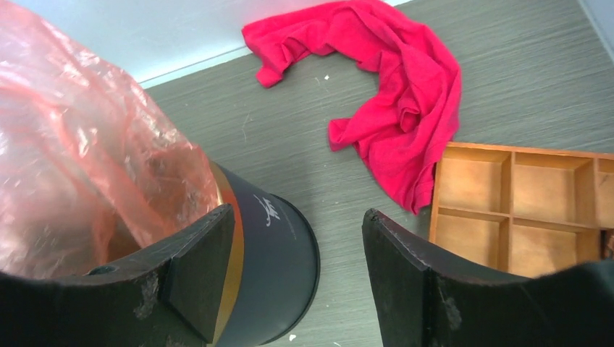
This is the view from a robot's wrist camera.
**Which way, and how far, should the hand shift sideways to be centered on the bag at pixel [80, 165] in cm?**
left 9.7

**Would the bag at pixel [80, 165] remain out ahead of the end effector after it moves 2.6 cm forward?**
No

